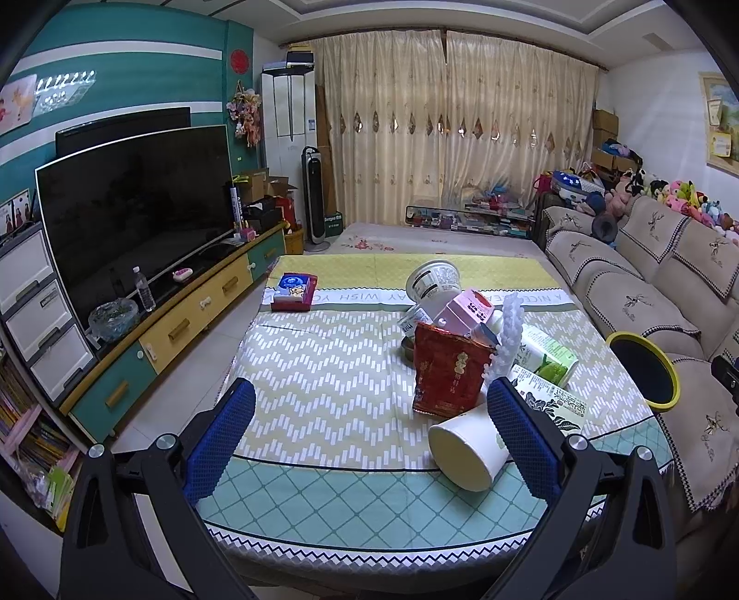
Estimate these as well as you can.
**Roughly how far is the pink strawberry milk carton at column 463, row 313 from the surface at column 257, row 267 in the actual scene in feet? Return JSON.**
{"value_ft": 6.5}

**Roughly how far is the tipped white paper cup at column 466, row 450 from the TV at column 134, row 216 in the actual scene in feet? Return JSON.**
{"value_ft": 6.0}

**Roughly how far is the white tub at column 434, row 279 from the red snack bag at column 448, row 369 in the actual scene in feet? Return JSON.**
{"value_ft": 0.6}

